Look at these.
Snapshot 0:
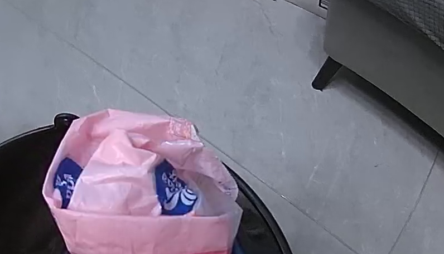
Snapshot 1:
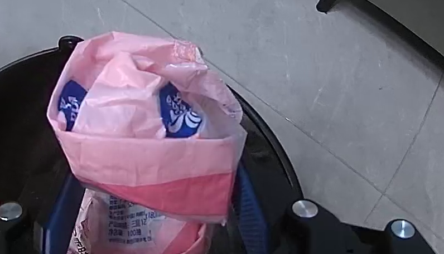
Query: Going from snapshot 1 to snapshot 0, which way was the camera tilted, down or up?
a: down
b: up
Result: b
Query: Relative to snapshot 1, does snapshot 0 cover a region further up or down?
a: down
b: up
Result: b
